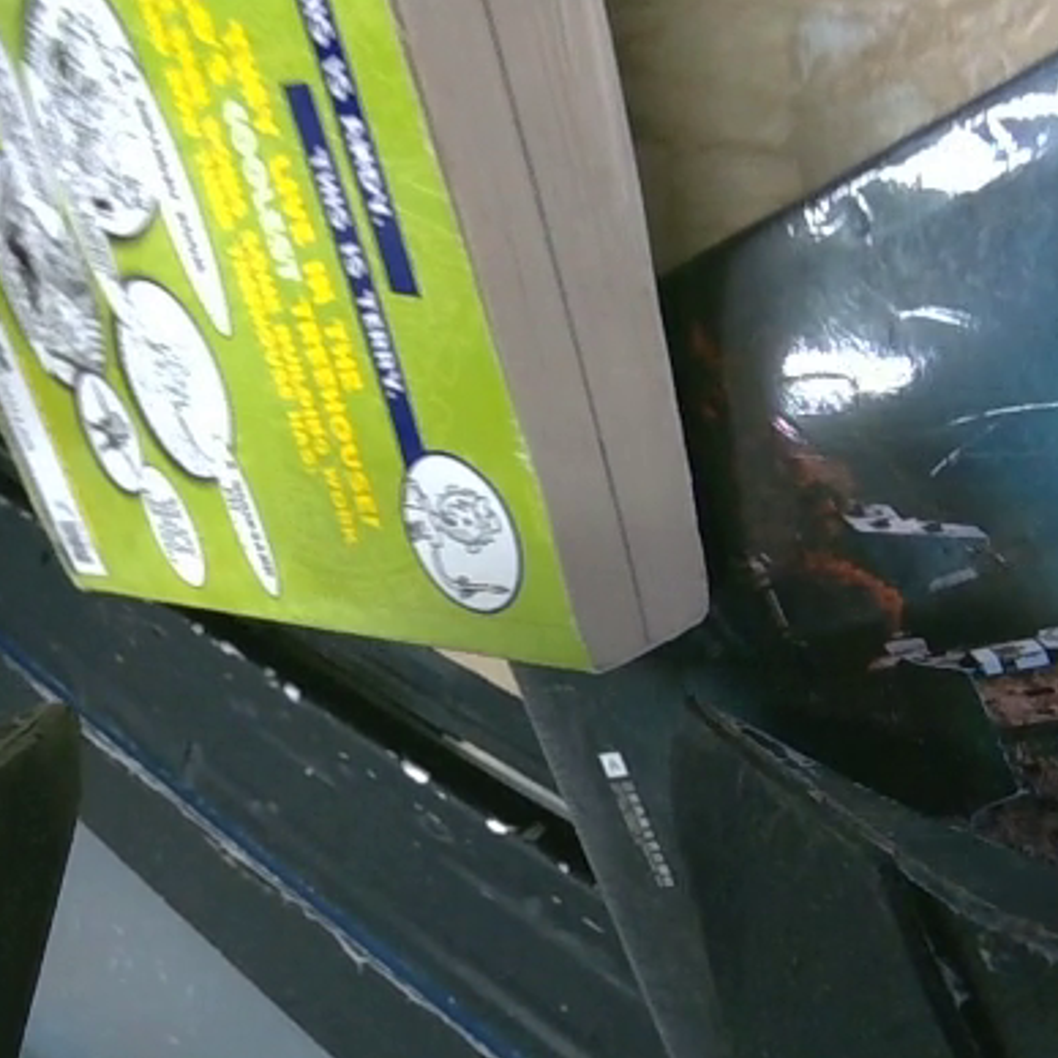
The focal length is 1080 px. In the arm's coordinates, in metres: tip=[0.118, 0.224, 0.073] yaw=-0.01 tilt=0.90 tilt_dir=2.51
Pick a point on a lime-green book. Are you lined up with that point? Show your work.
Lime-green book: pixel (268, 194)
Going straight down, the gripper lands at: (445, 673)
Error right in the image ≈ -0.026 m
Error up in the image ≈ 0.066 m
Image right, in the arm's axes = (cos(yaw), sin(yaw)) = (cos(-0.01), sin(-0.01)) = (1.000, -0.010)
Image up, in the arm's axes = (-sin(yaw), cos(yaw)) = (0.010, 1.000)
Move = error right × image right + error up × image up = -0.026 × (1.000, -0.010) + 0.066 × (0.010, 1.000) = (-0.025, 0.066) m
Target = tip + move = (0.118, 0.224) + (-0.025, 0.066) = (0.093, 0.290) m
Distance to move = √((-0.025)² + 0.066²) = 0.071 m
Lined up (within 0.02 m)? 0.071 ≥ 0.02, so no
